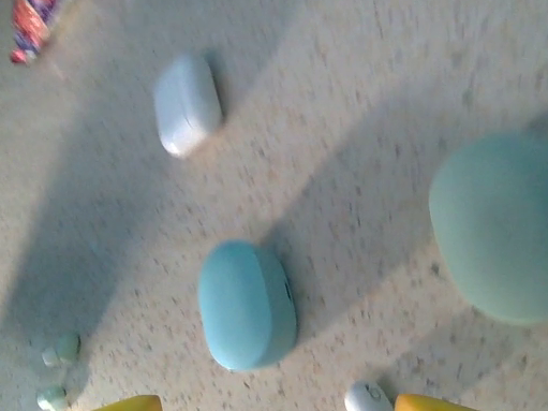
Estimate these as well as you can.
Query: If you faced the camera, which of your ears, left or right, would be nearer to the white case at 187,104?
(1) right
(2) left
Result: 1
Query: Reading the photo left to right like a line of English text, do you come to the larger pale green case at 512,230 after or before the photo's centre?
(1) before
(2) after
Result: 2
